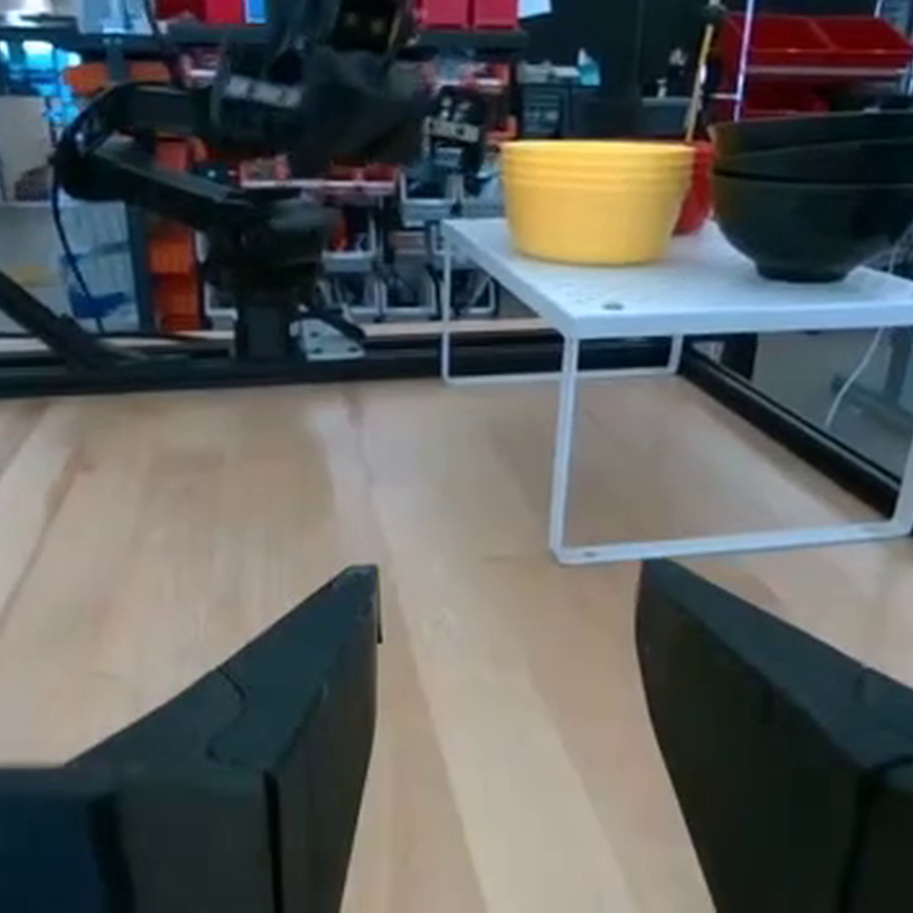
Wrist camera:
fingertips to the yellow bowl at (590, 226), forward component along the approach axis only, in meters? roughly 0.405 meters
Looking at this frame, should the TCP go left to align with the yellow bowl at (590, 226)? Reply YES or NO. NO
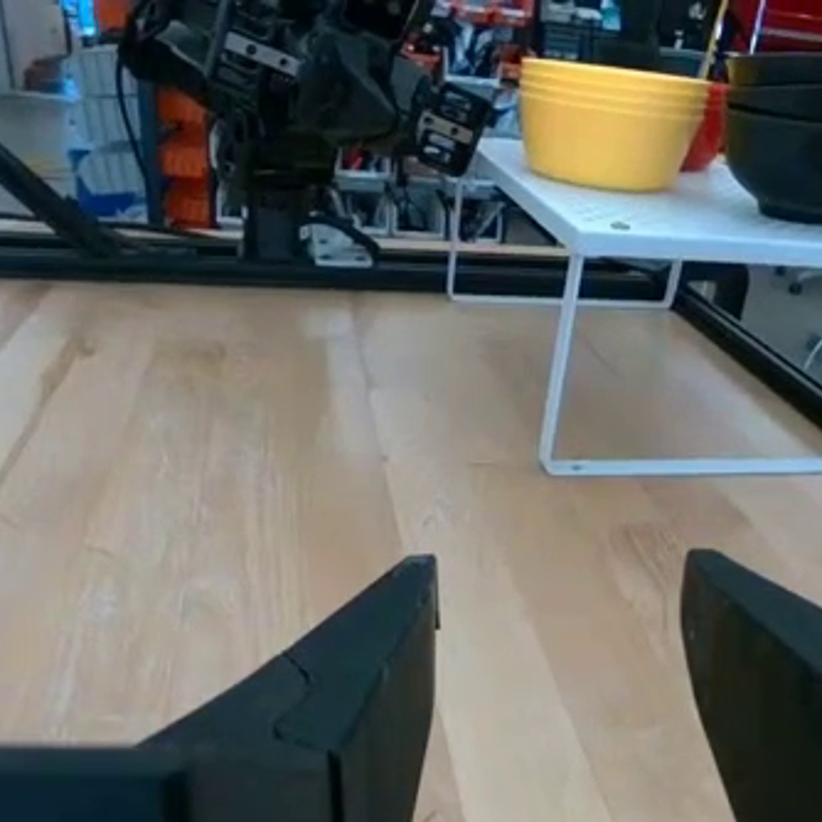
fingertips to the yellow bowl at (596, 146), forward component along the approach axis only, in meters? roughly 0.406 meters
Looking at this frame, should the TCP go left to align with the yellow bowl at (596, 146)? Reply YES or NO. NO
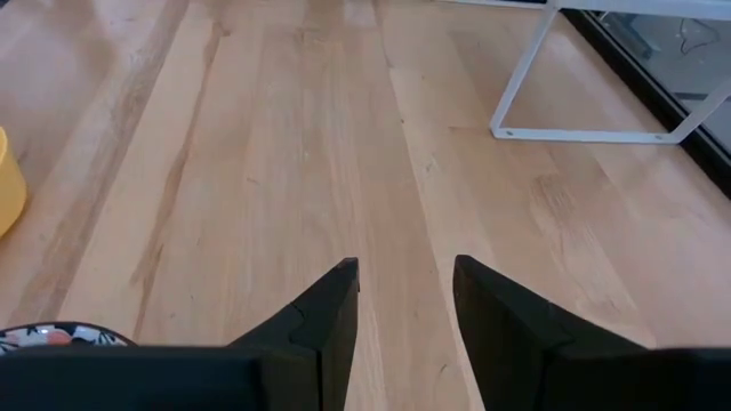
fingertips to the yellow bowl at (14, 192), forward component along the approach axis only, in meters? roughly 0.130 meters
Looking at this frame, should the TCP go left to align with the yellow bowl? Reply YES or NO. YES
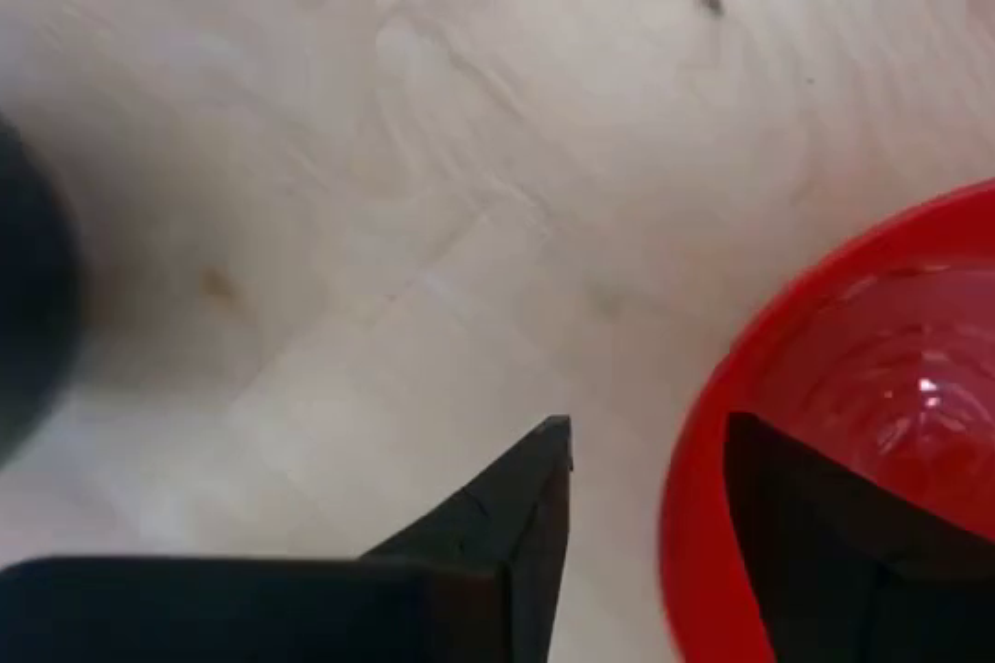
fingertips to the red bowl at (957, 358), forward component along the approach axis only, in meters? roughly 0.026 meters
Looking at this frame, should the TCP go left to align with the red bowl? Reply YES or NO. NO
